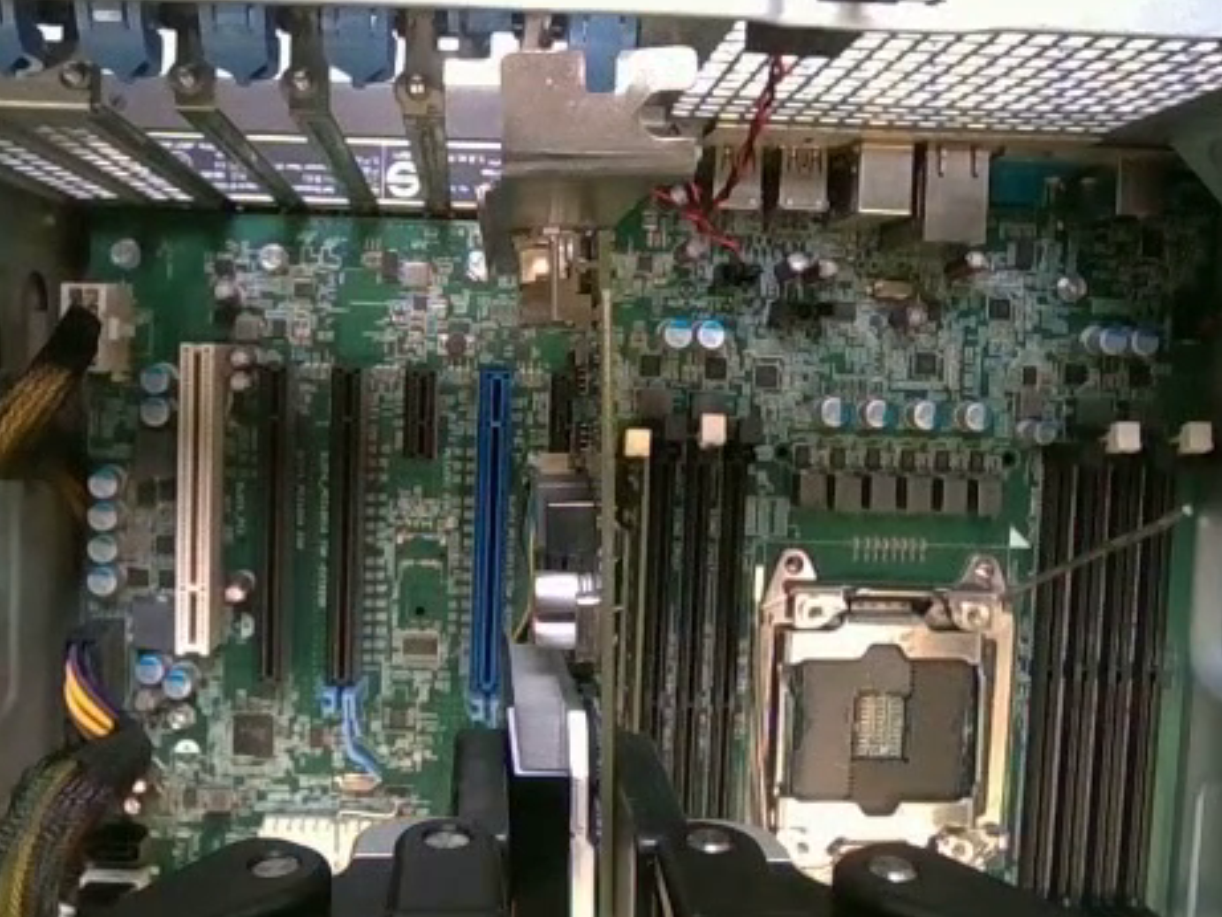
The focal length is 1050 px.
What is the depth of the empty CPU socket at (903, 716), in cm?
30.8
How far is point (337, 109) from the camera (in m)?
0.196
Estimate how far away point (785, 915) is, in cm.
9.4
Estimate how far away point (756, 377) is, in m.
0.296
